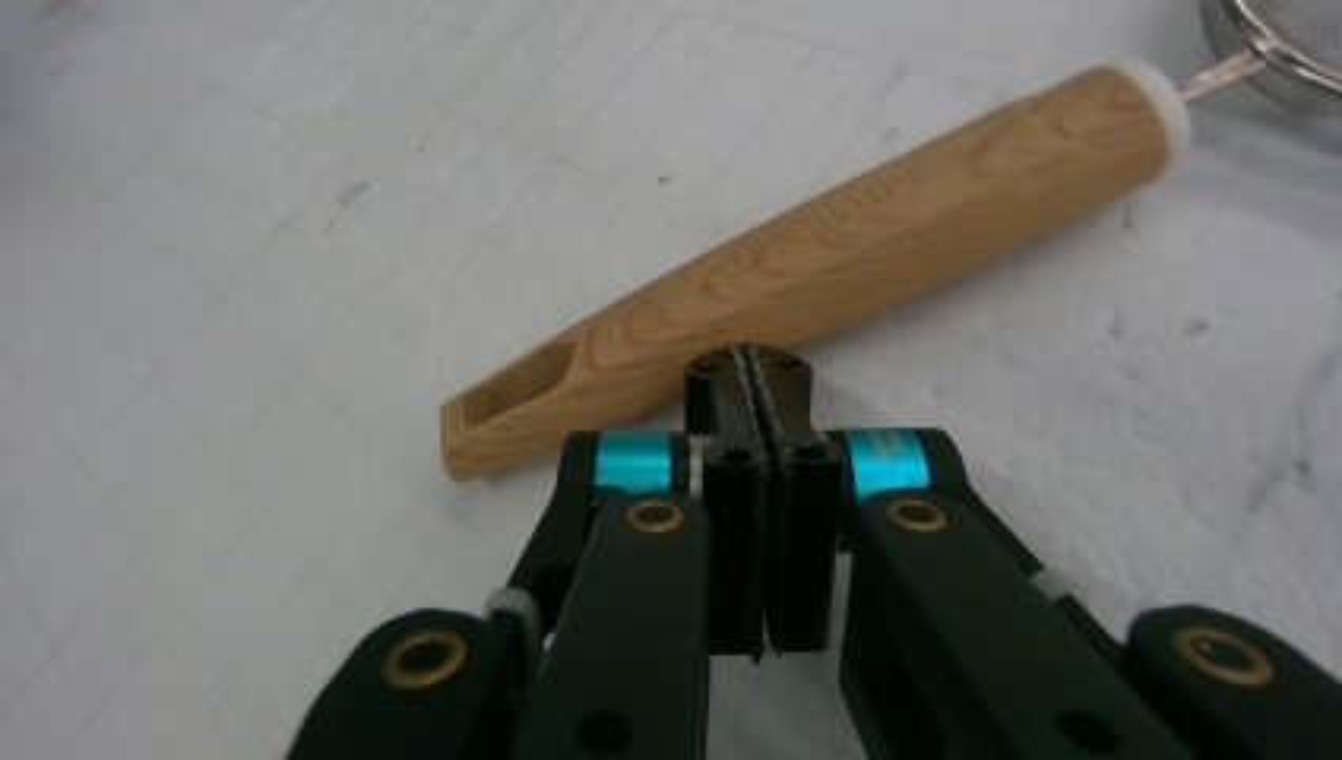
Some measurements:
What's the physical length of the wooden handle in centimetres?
12 centimetres
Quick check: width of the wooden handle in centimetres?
2 centimetres
